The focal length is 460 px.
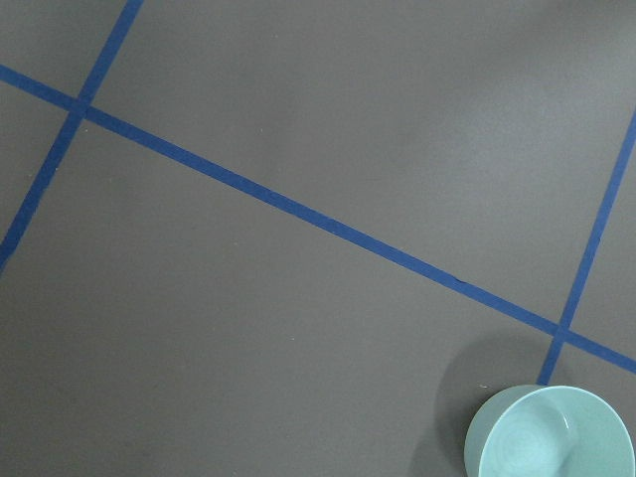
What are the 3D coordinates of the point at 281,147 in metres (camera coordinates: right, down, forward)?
(-0.027, -0.069, 0.343)

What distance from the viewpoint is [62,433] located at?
31.5 cm

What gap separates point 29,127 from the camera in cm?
31.9

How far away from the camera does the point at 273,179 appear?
34.1 cm

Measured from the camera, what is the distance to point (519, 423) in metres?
0.354

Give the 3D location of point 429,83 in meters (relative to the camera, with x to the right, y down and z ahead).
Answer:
(0.087, -0.122, 0.360)

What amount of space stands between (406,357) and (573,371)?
0.139m

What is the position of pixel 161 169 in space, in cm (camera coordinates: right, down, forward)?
(-11.2, -5.1, 33.0)

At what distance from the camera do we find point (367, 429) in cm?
34.3

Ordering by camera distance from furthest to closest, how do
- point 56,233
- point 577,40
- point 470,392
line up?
point 577,40 > point 470,392 > point 56,233

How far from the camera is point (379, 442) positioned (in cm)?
34.4

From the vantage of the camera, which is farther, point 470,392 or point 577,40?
point 577,40

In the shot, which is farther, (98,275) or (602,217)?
(602,217)

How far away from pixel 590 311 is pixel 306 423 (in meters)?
0.243

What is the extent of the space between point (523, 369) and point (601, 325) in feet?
0.251

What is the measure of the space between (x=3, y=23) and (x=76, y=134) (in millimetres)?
92

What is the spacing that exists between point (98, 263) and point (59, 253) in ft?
0.089

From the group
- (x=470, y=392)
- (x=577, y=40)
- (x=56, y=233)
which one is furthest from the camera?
(x=577, y=40)

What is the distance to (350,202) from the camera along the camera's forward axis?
1.143 ft

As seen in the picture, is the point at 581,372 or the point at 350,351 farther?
the point at 581,372

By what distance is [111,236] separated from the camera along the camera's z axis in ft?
1.063

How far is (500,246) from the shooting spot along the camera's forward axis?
0.363m

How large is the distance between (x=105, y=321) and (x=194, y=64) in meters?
0.194
